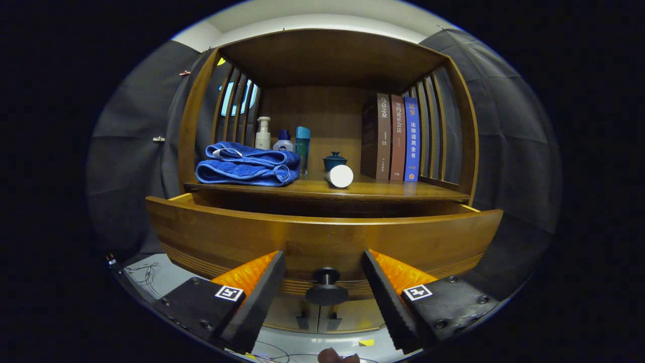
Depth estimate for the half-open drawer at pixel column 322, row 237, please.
About 145mm from the camera.

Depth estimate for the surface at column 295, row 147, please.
About 442mm from the camera.

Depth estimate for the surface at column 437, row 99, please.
About 280mm from the camera.

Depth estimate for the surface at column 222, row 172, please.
About 229mm from the camera.

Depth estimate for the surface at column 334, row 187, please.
About 268mm from the camera.

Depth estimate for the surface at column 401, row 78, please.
About 361mm from the camera.

